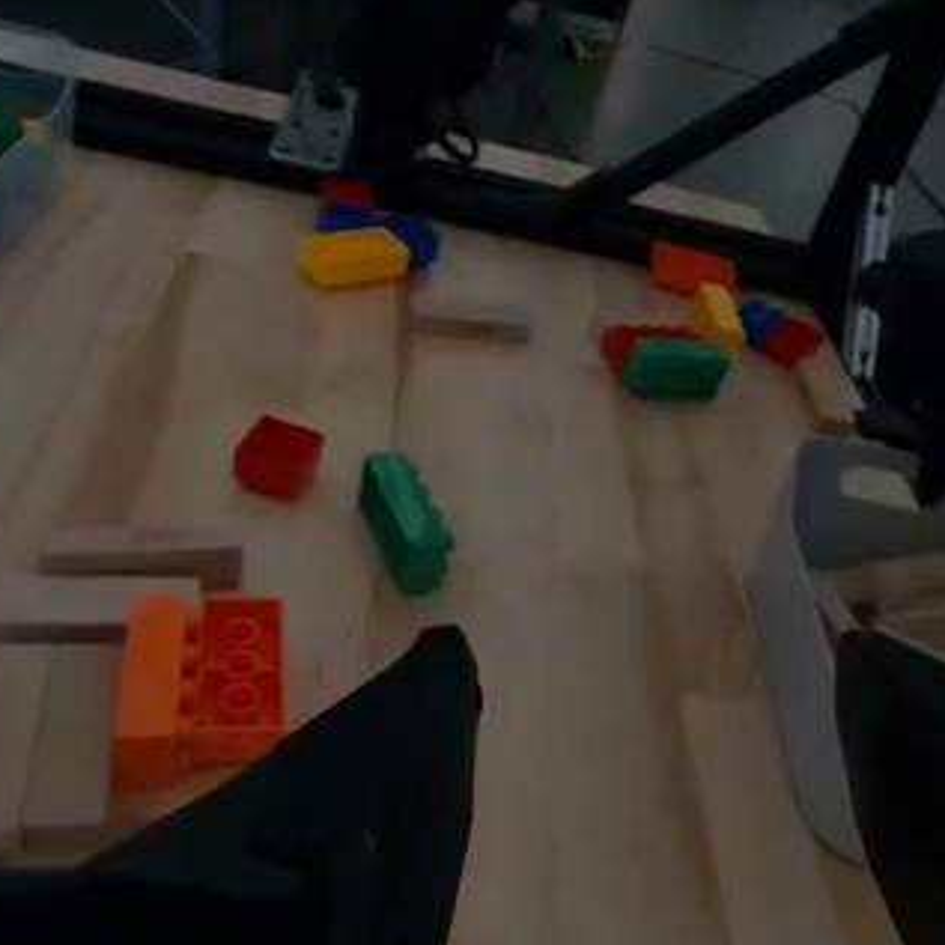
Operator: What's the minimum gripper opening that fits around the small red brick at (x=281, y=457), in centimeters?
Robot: About 3.9cm
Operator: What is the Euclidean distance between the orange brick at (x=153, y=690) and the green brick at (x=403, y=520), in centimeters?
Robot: About 13.2cm
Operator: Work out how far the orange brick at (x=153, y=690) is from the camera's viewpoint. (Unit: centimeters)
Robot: About 33.1cm
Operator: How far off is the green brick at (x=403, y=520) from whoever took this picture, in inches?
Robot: About 16.9in
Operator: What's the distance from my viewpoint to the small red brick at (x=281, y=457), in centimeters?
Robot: About 45.2cm
